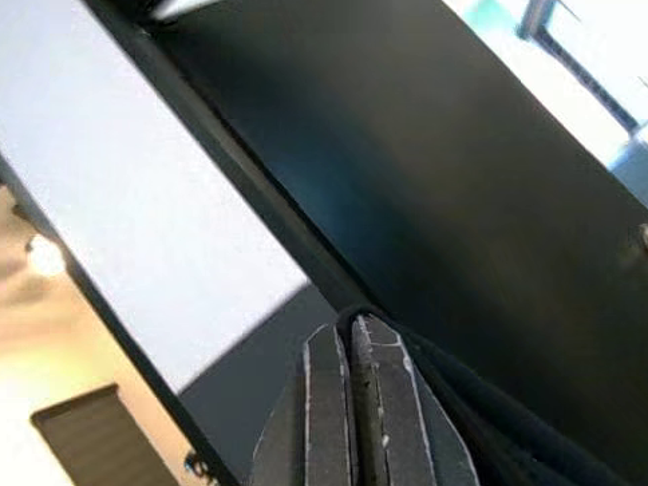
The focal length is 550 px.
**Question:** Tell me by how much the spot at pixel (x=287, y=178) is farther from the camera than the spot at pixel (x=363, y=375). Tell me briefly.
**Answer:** 76.6 centimeters farther.

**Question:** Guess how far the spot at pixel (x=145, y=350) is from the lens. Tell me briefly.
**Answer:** About 103.4 centimeters from the camera.

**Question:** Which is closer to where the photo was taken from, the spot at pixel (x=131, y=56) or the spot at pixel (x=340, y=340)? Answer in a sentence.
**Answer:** The spot at pixel (x=340, y=340) is nearer the lens.

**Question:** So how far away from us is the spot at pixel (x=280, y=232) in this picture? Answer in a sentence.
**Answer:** The camera is 81.7 centimeters from the spot at pixel (x=280, y=232).

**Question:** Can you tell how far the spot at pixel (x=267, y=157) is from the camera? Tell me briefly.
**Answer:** Maybe 85.3 centimeters.

